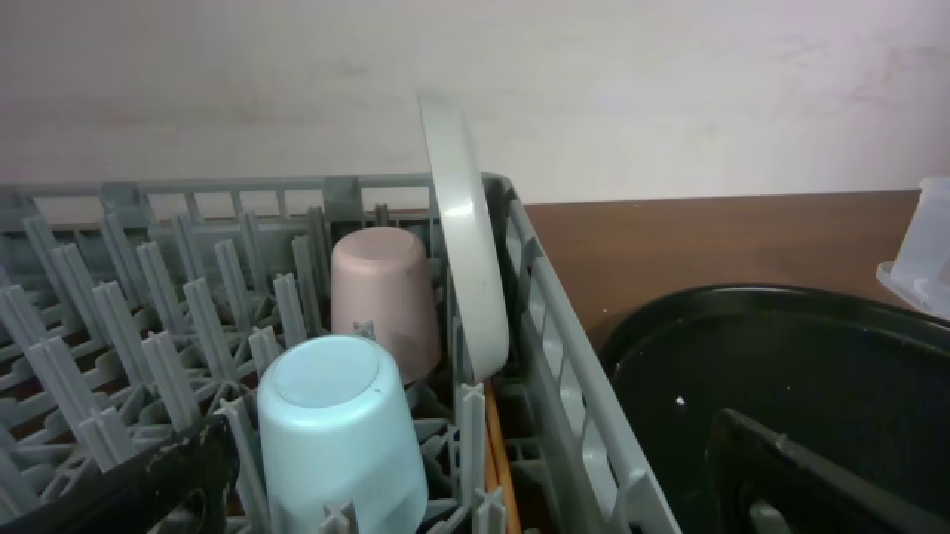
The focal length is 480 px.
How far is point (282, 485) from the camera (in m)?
0.190
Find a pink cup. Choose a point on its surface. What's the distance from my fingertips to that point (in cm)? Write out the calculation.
Where the fingertips would meet: at (470, 438), depth ≈ 9.5 cm
Pink cup: at (380, 287), depth ≈ 28.0 cm
Forward = object depth - fingertip depth = 28.0 - 9.5 = 18.5 cm
Right of the fingertips ≈ -5.4 cm
Down from the fingertips ≈ -2.3 cm
Total distance = √(forward² + right² + down²) = √(18.5² + (-5.4)² + (-2.3)²) = 19.4 cm
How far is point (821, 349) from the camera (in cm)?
38.5
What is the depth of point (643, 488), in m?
0.170
